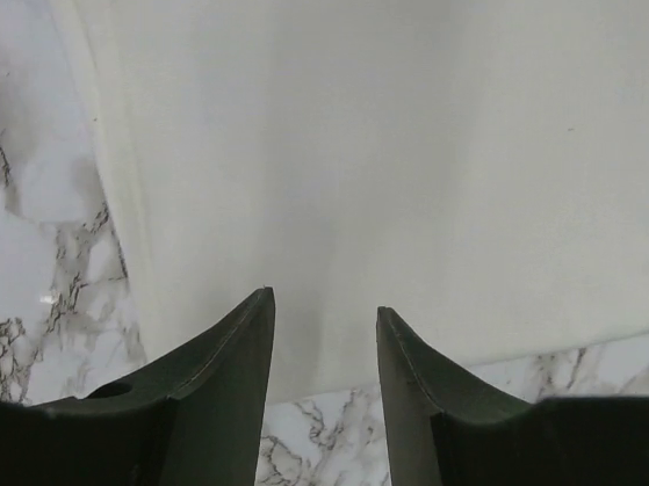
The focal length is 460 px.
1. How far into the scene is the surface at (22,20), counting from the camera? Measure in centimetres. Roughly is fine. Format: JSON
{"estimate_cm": 18}
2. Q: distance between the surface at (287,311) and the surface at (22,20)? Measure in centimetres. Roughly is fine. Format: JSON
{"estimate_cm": 16}
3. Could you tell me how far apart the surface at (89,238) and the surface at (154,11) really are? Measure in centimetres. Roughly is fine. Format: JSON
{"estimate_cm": 10}
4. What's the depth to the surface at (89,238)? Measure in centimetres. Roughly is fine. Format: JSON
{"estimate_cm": 20}
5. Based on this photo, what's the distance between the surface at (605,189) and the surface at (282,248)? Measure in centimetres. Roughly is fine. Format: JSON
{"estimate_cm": 15}
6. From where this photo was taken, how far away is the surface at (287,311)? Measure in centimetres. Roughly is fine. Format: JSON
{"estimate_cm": 21}
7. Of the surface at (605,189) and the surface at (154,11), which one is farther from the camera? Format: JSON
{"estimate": "surface at (605,189)"}
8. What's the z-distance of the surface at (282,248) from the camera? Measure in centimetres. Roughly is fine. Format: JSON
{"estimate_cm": 21}
